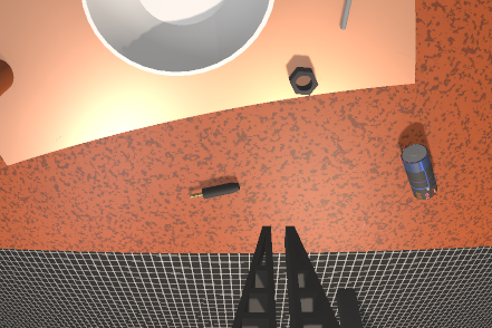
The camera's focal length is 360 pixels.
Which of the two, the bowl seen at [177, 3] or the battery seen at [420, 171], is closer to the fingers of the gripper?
The bowl
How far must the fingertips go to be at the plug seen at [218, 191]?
20cm
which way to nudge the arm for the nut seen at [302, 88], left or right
Right
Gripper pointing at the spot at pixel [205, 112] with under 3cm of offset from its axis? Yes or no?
No
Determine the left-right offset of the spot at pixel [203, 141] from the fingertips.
5cm to the left
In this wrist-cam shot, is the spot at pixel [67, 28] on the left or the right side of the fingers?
Left
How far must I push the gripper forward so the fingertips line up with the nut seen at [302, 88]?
17cm
